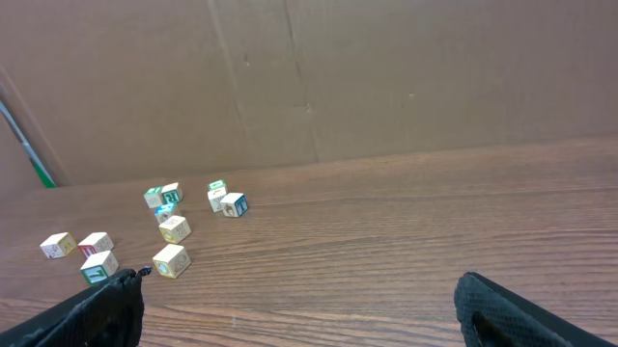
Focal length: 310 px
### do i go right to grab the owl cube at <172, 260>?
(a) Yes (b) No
(b) No

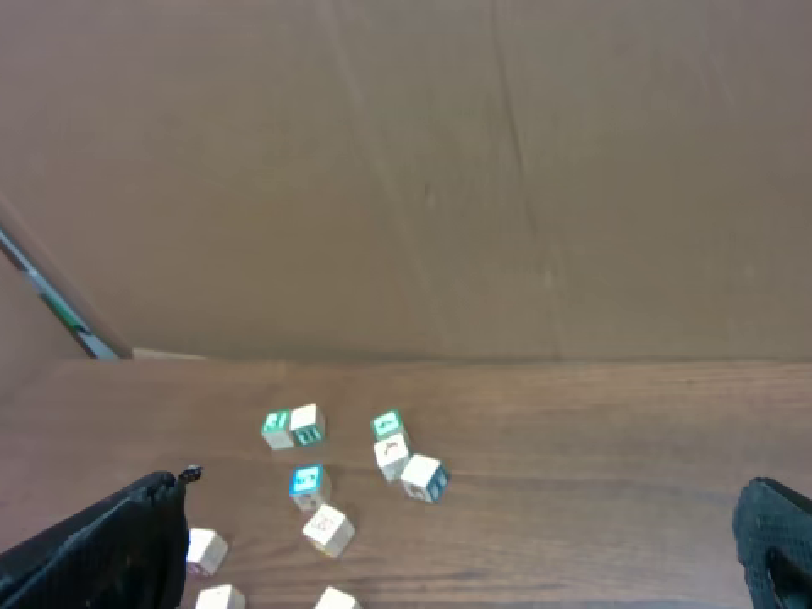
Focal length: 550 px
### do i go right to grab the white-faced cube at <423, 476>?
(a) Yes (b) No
(b) No

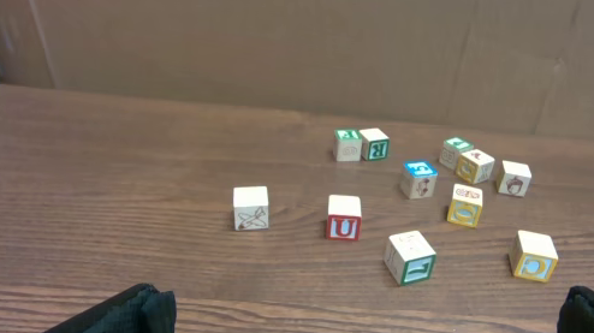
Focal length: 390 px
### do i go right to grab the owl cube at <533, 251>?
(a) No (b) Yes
(b) Yes

